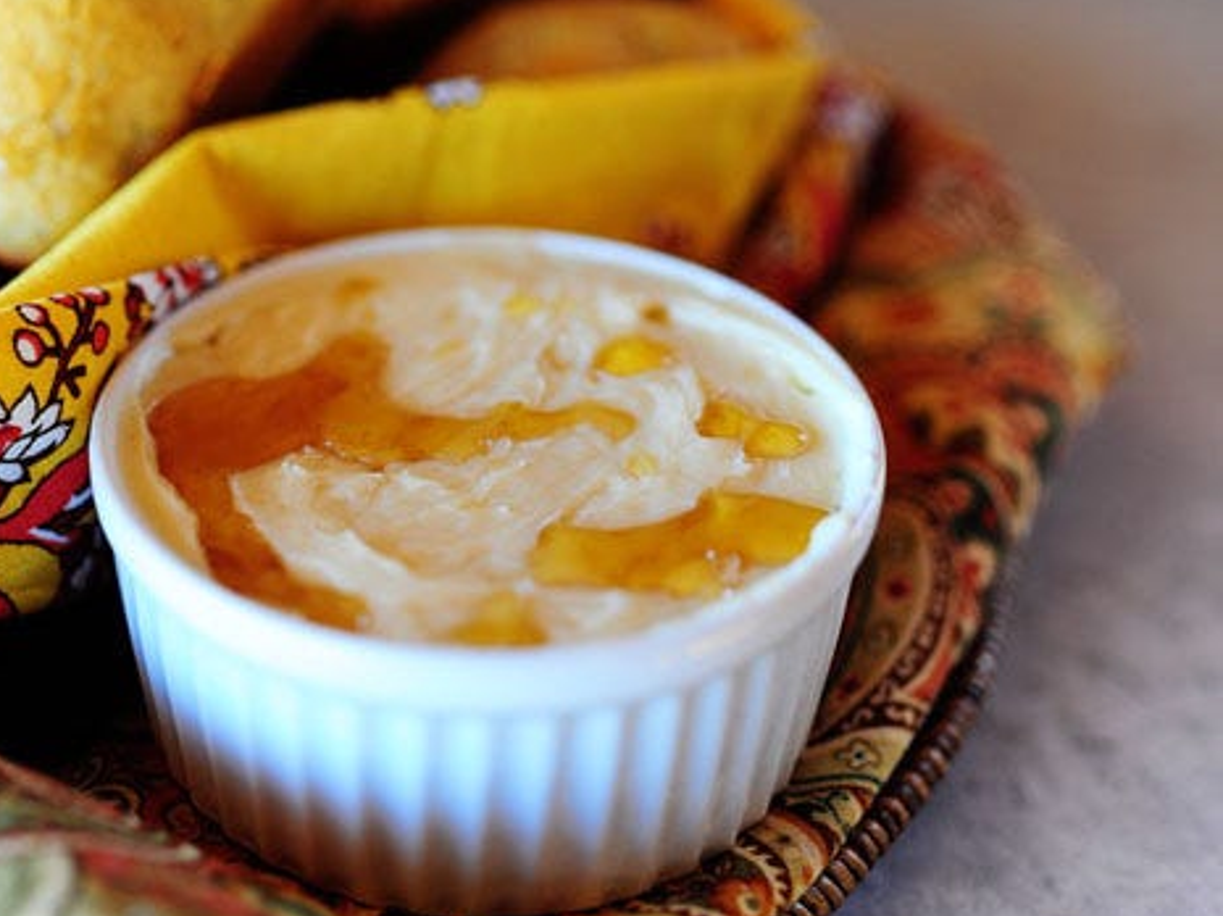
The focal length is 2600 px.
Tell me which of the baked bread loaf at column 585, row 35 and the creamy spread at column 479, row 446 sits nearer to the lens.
creamy spread

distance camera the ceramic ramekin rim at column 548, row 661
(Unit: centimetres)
28.7

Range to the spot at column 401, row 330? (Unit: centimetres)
34.8

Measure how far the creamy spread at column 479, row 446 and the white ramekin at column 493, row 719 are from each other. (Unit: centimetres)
4.5

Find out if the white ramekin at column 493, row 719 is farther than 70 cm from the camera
no

